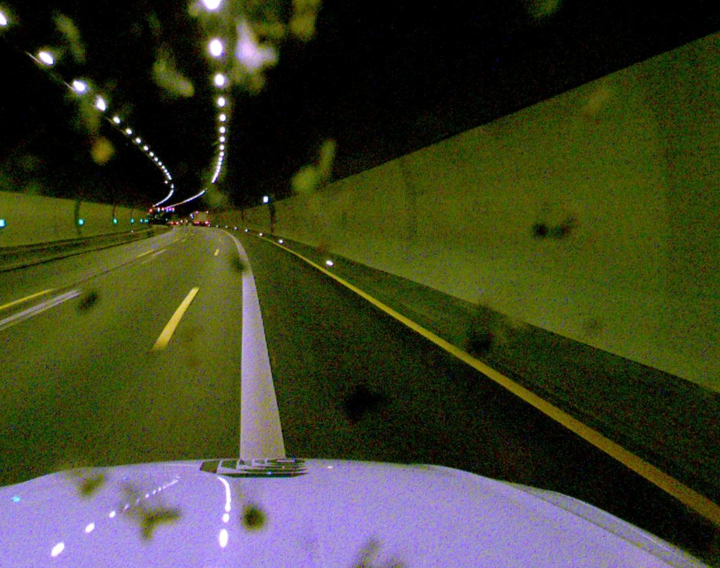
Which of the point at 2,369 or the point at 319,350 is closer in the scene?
the point at 2,369

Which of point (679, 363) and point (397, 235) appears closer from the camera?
point (679, 363)

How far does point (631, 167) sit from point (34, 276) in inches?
598

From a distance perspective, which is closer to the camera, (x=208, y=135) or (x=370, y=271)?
(x=370, y=271)

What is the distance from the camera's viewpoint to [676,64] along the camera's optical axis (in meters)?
6.33

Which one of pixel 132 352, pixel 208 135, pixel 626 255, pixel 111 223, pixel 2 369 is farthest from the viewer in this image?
pixel 111 223

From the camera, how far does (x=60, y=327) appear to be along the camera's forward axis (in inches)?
344

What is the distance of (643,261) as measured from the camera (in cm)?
737

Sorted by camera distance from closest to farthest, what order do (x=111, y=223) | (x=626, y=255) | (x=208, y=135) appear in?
1. (x=626, y=255)
2. (x=208, y=135)
3. (x=111, y=223)

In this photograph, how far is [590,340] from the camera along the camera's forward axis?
8.12m

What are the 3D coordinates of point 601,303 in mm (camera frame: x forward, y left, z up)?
(8026, -2634, -176)

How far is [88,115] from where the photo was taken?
3236 cm

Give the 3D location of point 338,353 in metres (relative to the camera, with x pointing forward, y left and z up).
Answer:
(7.39, 0.31, -0.74)

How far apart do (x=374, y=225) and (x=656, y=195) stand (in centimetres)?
1397

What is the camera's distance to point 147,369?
6464mm

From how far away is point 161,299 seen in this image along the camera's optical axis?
1187 centimetres

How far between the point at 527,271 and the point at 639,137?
3071 millimetres

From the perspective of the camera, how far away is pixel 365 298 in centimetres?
1228

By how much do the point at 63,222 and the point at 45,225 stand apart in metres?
4.92

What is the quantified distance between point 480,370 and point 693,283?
2.08 m

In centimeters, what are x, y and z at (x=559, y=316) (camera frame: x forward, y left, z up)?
(889, -242, -35)

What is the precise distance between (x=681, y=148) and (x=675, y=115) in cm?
32

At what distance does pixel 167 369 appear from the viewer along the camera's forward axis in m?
6.43
